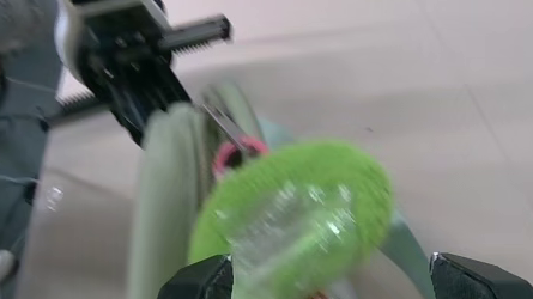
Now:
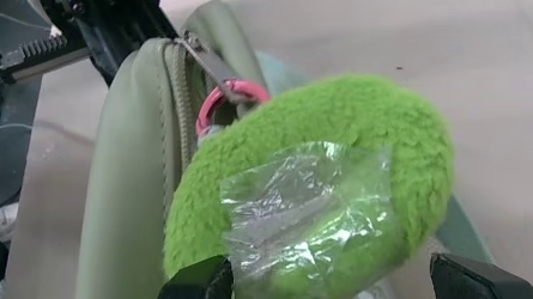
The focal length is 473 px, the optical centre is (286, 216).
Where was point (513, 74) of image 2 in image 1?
[463, 138]
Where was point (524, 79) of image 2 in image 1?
[472, 142]
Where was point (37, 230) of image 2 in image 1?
[44, 267]
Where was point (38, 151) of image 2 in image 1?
[46, 196]
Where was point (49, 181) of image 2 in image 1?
[56, 224]
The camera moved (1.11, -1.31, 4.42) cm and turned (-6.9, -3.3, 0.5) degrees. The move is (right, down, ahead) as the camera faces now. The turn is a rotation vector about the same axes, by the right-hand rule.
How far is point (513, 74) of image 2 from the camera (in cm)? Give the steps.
In image 1: (463, 138)
Lens distortion: small
Without the rotation = (463, 138) rotated by (6.9, 3.3, -0.5) degrees = (499, 74)
Shift in x = 499 − 513 = -14 px
Pixels from centre = 499 − 286 = 213 px
Depth = (focal length × move right − pixels from centre × move ahead) ÷ shift = (473 × 1.11 − 213 × 4.42) ÷ (-14) = (525.03 − 941.46) ÷ (-14) = -416.43 ÷ (-14) = 29.7 cm
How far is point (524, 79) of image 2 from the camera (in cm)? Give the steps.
In image 1: (472, 142)
Lens distortion: small
Without the rotation = (472, 142) rotated by (6.9, 3.3, -0.5) degrees = (509, 78)
Shift in x = 509 − 524 = -15 px
Pixels from centre = 509 − 286 = 223 px
Depth = (focal length × move right − pixels from centre × move ahead) ÷ shift = (473 × 1.11 − 223 × 4.42) ÷ (-15) = (525.03 − 985.66) ÷ (-15) = -460.63 ÷ (-15) = 30.7 cm
